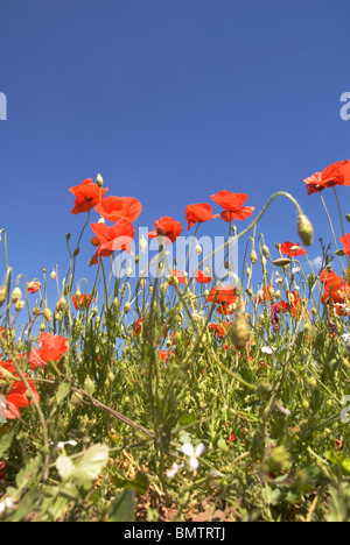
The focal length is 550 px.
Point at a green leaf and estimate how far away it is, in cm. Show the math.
Location: (91, 464)
Opposite edges: (79, 480), (105, 445)
Span in pixels = sqrt((105 - 79)^2 + (480 - 445)^2) = 44 px
Real span ≈ 2.9 cm
Distance from the camera = focal length * real span / span in pixels = 550 * 2.9 / 44 = 36.2 cm
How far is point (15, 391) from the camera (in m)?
0.50
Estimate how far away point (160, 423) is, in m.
0.40
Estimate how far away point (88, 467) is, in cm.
36.6
